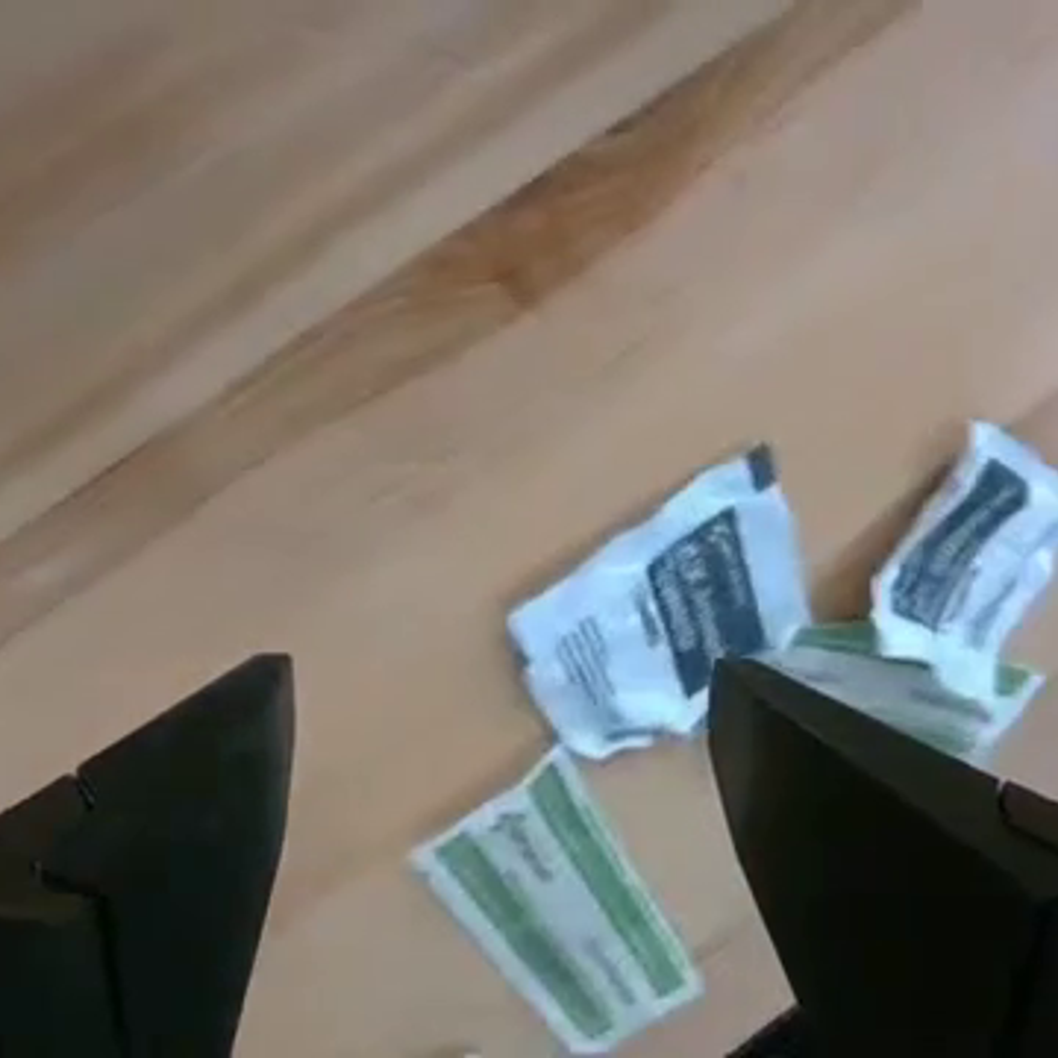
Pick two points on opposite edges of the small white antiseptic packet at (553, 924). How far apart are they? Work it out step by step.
Real span: about 3.6 cm
Endpoints: (495, 966), (634, 867)
Apparent span = sqrt((634 - 495)^2 + (966 - 867)^2) = 171 px
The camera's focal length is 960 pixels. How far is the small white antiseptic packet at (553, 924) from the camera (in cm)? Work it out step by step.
Depth = focal length * real span / apparent span = 960 * 3.6 / 171 = 20.2 cm
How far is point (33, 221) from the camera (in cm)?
10.6
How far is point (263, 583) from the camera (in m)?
0.138
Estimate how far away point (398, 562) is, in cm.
14.5
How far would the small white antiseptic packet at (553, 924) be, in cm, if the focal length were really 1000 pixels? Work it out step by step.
Depth = focal length * real span / apparent span = 1000 * 3.6 / 171 = 21.1 cm
